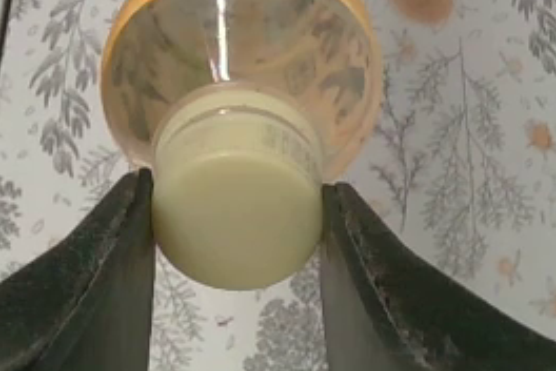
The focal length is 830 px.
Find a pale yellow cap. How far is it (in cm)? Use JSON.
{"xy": [234, 148], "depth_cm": 13.3}
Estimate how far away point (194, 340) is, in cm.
43.9
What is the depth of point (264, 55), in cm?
16.1
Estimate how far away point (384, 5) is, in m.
0.536
